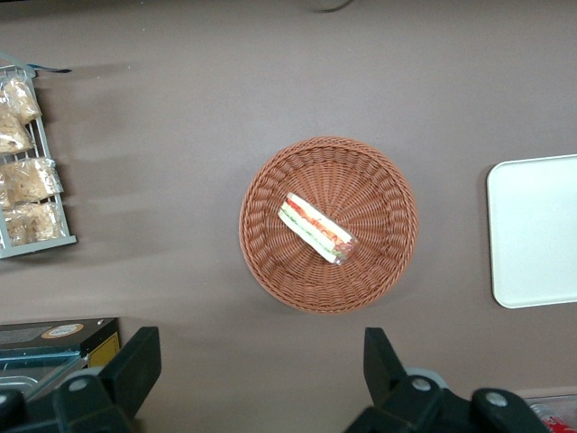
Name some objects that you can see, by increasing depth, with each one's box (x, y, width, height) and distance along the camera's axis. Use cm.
1. wrapped sandwich: [278, 193, 80, 72]; 51.2 cm
2. black box: [0, 318, 120, 82]; 52.2 cm
3. bagged bread: [0, 77, 41, 48]; 57.3 cm
4. bagged bread: [0, 157, 62, 47]; 59.4 cm
5. bagged bread: [15, 202, 51, 40]; 60.5 cm
6. brown wicker basket: [240, 136, 177, 177]; 60.9 cm
7. gray plastic crate: [0, 51, 77, 208]; 61.2 cm
8. white rectangular tray: [487, 155, 90, 154]; 62.1 cm

